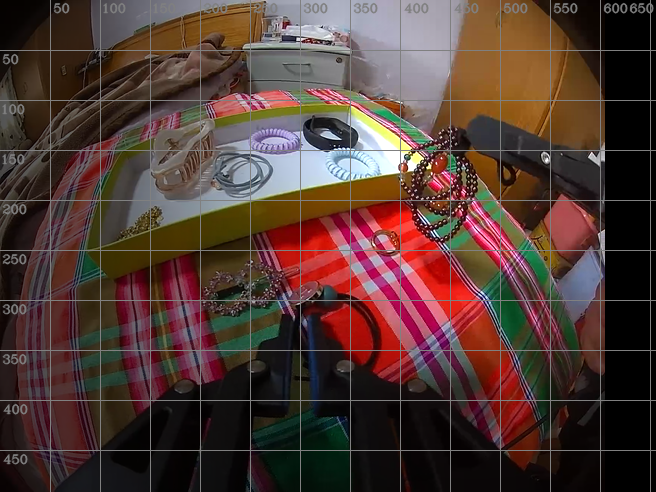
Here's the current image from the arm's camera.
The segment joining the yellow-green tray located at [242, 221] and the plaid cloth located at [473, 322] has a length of 7 inches.
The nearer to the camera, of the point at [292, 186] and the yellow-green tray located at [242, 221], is the yellow-green tray located at [242, 221].
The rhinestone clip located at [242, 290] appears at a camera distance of 5 inches.
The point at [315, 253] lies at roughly 6 inches from the camera.
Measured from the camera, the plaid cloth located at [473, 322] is 5 inches away.
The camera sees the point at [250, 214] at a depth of 5 inches.
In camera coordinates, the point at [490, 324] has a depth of 5 inches.
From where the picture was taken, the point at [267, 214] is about 6 inches away.
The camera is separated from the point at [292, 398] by 4 inches.
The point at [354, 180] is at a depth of 6 inches.
